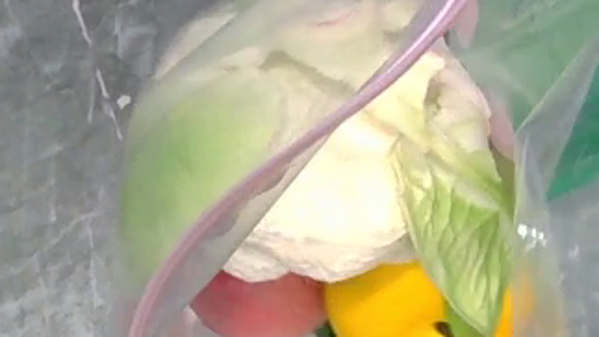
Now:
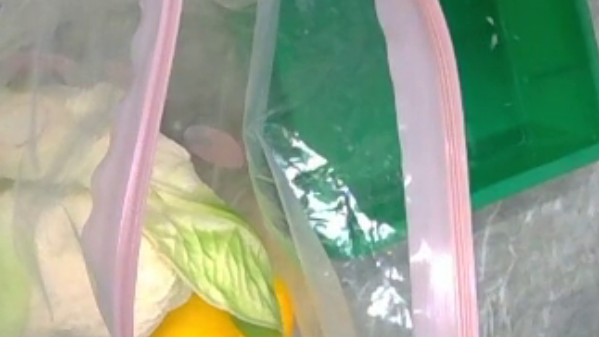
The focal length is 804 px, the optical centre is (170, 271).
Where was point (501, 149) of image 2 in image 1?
out of view
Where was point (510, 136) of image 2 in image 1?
out of view
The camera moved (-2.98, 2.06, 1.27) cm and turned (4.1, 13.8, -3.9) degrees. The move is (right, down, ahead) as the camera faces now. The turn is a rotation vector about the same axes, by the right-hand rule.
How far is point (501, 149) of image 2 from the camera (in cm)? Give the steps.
In image 1: out of view, so can't triangulate
Estimated depth ≈ 56.9 cm
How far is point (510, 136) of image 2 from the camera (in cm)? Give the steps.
In image 1: out of view, so can't triangulate
Estimated depth ≈ 57.4 cm
